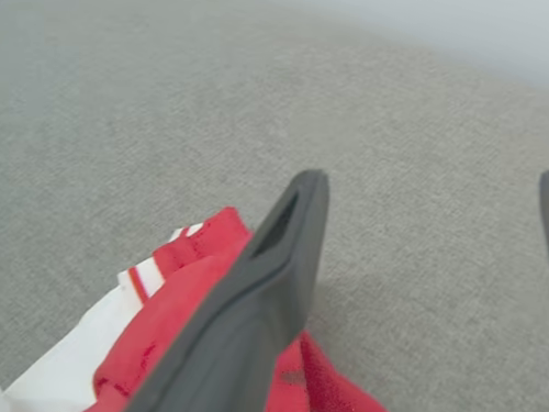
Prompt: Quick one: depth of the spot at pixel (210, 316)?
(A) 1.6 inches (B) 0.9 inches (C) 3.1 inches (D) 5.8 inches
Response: (C)

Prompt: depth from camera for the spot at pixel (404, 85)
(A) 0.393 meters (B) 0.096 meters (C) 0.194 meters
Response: (A)

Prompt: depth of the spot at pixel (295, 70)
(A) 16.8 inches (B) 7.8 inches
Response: (A)

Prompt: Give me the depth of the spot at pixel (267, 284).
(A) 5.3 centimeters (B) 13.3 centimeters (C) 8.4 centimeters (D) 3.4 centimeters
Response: (C)

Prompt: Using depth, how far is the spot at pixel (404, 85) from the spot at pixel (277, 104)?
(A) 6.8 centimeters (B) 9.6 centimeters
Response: (B)

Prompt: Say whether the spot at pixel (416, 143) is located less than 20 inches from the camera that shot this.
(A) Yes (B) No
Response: (A)

